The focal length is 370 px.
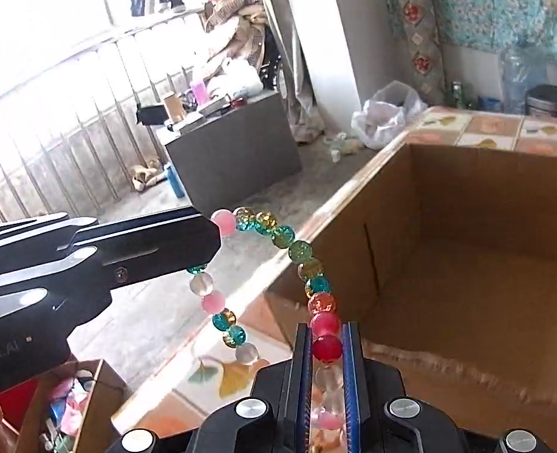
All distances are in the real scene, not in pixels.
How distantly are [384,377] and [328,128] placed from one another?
1.835 m

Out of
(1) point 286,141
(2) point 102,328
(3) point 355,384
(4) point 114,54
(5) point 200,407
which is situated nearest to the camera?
(3) point 355,384

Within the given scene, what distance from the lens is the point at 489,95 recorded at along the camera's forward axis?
5.595ft

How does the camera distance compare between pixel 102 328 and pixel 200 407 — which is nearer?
pixel 200 407

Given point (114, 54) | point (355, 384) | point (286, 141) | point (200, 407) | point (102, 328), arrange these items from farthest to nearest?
point (114, 54), point (286, 141), point (102, 328), point (200, 407), point (355, 384)

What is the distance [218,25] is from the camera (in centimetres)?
165.2

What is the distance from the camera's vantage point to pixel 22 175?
5.758 feet

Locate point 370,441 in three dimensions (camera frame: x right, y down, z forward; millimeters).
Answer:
(18, 46, 69)

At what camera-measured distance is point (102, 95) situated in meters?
1.981

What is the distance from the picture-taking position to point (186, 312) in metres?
1.074

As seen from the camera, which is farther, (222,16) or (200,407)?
(222,16)

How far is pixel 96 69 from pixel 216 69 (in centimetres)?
87.9

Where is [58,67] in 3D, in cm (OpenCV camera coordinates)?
(-128.1, -90.6, 175.4)

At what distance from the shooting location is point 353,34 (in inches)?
59.51

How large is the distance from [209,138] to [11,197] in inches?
51.51

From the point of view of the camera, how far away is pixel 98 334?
1.128 metres

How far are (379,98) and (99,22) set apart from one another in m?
1.652

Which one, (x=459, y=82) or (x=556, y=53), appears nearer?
(x=556, y=53)

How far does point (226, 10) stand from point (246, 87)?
55.4 centimetres

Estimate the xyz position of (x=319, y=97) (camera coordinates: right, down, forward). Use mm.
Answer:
(184, -624, 1750)

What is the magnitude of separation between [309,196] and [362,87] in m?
0.637

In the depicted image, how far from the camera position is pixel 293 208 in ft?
4.433

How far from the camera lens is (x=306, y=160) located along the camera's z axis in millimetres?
1664
